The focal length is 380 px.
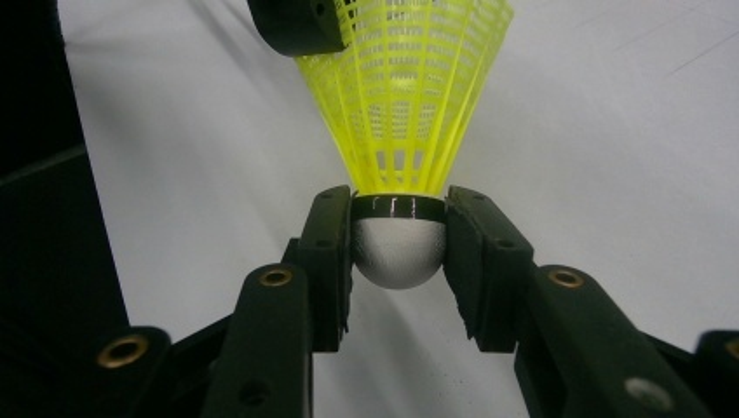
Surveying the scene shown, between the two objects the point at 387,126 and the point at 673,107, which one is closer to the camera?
the point at 387,126

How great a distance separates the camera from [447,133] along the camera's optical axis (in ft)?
0.28

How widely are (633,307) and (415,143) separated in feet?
0.33

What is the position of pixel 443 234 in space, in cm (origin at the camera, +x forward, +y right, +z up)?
(8.7, 1.7, -0.6)

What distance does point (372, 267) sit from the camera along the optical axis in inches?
3.21

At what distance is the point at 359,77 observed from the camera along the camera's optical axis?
0.09 meters

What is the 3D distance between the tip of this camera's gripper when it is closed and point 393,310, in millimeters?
35

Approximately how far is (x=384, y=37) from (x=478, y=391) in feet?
0.34

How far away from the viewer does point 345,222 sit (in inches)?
3.20

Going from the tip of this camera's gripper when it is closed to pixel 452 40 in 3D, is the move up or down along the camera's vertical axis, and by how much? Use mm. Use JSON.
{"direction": "up", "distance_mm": 43}

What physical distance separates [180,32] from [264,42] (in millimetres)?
65

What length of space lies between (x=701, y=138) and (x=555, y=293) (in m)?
0.16

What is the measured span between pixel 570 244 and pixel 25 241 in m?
0.23

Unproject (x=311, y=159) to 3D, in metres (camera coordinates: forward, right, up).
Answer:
(0.178, -0.027, 0.023)

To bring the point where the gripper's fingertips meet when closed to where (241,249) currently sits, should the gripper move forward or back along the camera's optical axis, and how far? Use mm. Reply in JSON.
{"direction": "forward", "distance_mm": 38}

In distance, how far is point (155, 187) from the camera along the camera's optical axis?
17.4cm

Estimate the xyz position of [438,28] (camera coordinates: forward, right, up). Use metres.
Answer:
(0.081, 0.015, 0.039)

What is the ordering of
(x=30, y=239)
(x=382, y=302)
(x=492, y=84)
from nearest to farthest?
(x=382, y=302) → (x=30, y=239) → (x=492, y=84)

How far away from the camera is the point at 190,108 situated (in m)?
0.21

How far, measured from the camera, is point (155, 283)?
144mm

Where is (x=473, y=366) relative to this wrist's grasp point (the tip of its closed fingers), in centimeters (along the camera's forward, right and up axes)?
(0.7, 2.4, -4.3)

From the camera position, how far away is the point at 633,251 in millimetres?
139

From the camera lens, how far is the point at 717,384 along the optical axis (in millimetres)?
55

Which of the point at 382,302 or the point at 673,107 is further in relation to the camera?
the point at 673,107

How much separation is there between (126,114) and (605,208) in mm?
241

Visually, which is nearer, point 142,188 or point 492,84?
point 142,188

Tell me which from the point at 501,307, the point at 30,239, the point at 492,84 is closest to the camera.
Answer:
the point at 501,307
